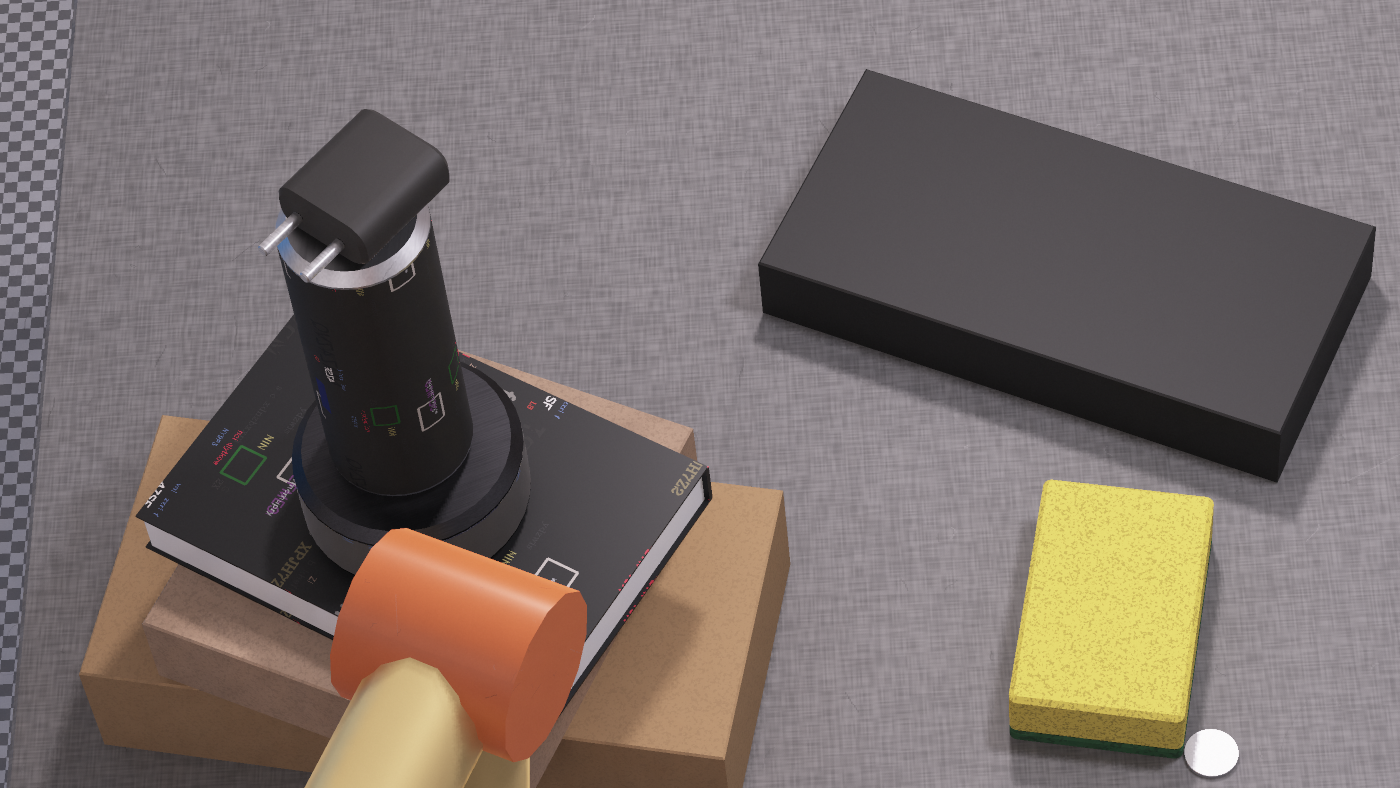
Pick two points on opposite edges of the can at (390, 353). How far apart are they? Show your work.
Physical size ~ 5.2 cm
Endpoints: (308, 370), (455, 340)
Size in the image = sqrt((455 - 308)**2 + (370 - 340)**2) = 150 px
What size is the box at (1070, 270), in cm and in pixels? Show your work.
Physical size ~ 22.8 cm
Endpoints: (803, 182), (1333, 357)
Size in the image = sqrt((1333 - 803)**2 + (357 - 182)**2) = 558 px
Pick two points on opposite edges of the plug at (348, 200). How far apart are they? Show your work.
Physical size ~ 3.9 cm
Endpoints: (309, 161), (388, 240)
Size in the image = sqrt((388 - 309)**2 + (240 - 161)**2) = 112 px
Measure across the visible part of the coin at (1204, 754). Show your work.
Physical size ~ 2.0 cm
Endpoints: (1184, 754), (1238, 754)
Size in the image = 1238 - 1184 = 54 px
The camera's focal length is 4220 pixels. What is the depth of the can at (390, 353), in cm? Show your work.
Distance from the camera = focal length * physical size / size in the image = 4220 * 5.2 / 150 = 146.3 cm
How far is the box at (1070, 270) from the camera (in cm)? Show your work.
Distance from the camera = focal length * physical size / size in the image = 4220 * 22.8 / 558 = 172.4 cm
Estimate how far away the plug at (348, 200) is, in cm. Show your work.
Distance from the camera = focal length * physical size / size in the image = 4220 * 3.9 / 112 = 146.9 cm
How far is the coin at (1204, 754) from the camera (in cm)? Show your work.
Distance from the camera = focal length * physical size / size in the image = 4220 * 2.0 / 54 = 156.3 cm
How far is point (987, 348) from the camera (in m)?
1.69
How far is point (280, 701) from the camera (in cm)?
156.9
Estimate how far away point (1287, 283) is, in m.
1.69
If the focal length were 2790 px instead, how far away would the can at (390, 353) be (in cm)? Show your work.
Distance from the camera = focal length * physical size / size in the image = 2790 * 5.2 / 150 = 96.7 cm
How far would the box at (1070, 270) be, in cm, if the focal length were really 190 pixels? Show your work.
Distance from the camera = focal length * physical size / size in the image = 190 * 22.8 / 558 = 7.8 cm
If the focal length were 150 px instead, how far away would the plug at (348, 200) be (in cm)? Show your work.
Distance from the camera = focal length * physical size / size in the image = 150 * 3.9 / 112 = 5.2 cm
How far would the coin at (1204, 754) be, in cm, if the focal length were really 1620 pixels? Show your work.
Distance from the camera = focal length * physical size / size in the image = 1620 * 2.0 / 54 = 60.0 cm
